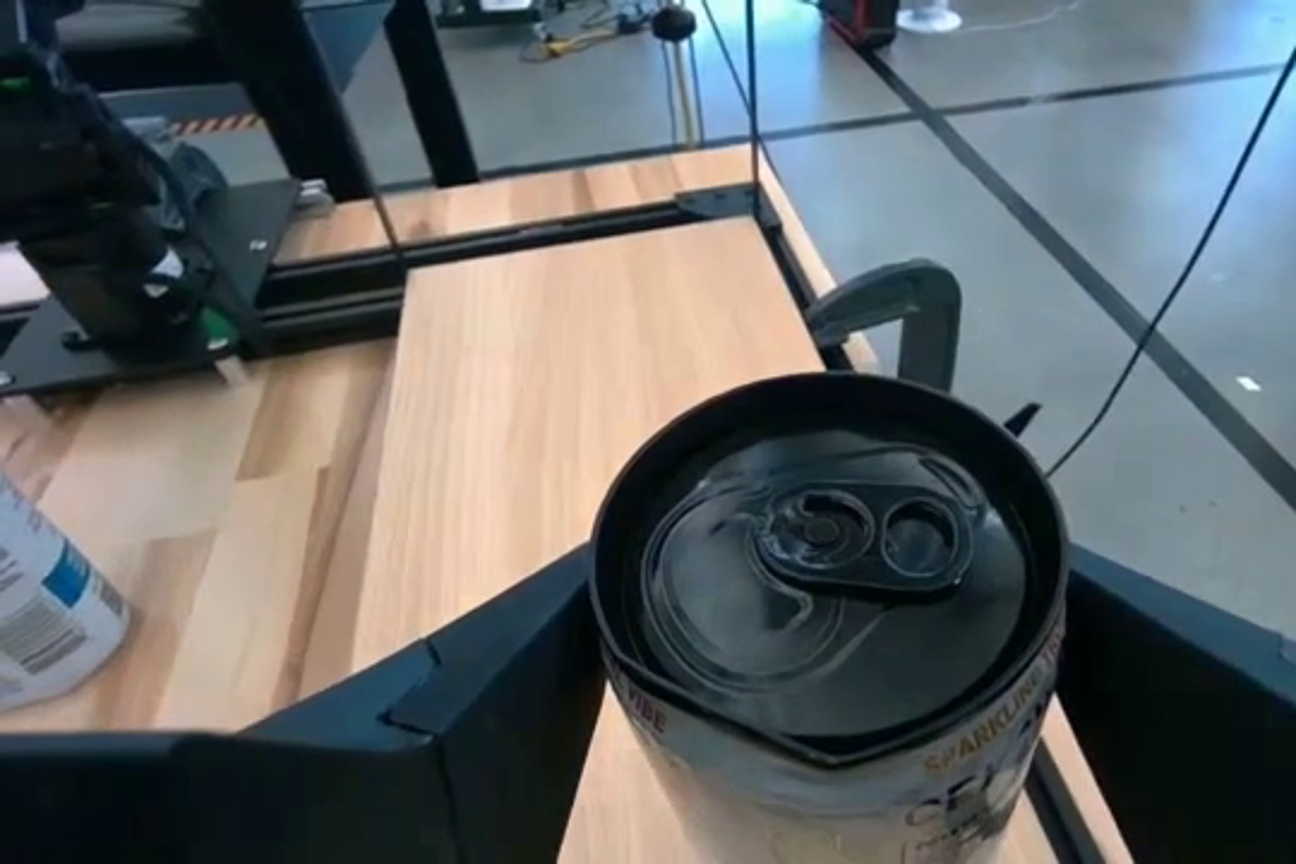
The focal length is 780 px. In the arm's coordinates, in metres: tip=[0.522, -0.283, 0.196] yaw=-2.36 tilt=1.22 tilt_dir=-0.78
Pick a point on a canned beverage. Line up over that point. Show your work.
Canned beverage: pixel (824, 598)
Going straight down, the gripper lands at: (834, 567)
Offset right in the image ≈ -0.003 m
Offset up in the image ≈ -0.016 m
Image right, in the arm's axes = (cos(yaw), sin(yaw)) = (cos(-2.36), sin(-2.36)) = (-0.710, -0.704)
Image up, in the arm's axes = (-sin(yaw), cos(yaw)) = (0.704, -0.710)
Move = offset right · image right + offset up · image up = -0.003 · (-0.710, -0.704) + (-0.016) · (0.704, -0.710) = (-0.009, 0.013) m
Target = tip + move = (0.522, -0.283) + (-0.009, 0.013) = (0.513, -0.270) m
Distance to move = √((-0.009)² + 0.013²) = 0.016 m
Already lined up (within 0.02 m)? 0.016 < 0.02, so yes
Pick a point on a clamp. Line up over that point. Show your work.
Clamp: pixel (898, 313)
Going straight down, the gripper lands at: (834, 567)
Offset right in the image ≈ 0.059 m
Offset up in the image ≈ 0.287 m
Image right, in the arm's axes = (cos(yaw), sin(yaw)) = (cos(-2.36), sin(-2.36)) = (-0.710, -0.704)
Image up, in the arm's axes = (-sin(yaw), cos(yaw)) = (0.704, -0.710)
Move = offset right · image right + offset up · image up = 0.059 · (-0.710, -0.704) + 0.287 · (0.704, -0.710) = (0.160, -0.245) m
Target = tip + move = (0.522, -0.283) + (0.160, -0.245) = (0.682, -0.528) m
Distance to move = √(0.160² + (-0.245)²) = 0.293 m
Already lined up (within 0.02 m)? 0.293 ≥ 0.02, so no
